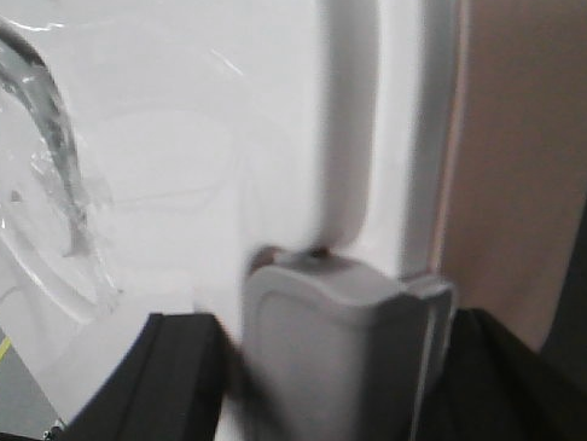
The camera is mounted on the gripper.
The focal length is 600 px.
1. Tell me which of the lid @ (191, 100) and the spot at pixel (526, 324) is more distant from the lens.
The spot at pixel (526, 324) is deeper.
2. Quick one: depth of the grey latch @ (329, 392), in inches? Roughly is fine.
It's 4 inches away.
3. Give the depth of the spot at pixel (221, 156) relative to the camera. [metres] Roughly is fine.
It's 0.11 metres away.
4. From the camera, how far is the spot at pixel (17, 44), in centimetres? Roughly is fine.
Approximately 15 centimetres.
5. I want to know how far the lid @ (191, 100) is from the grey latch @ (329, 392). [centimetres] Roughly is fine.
Around 6 centimetres, point to point.
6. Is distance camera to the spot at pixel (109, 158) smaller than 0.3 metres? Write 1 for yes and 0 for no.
1
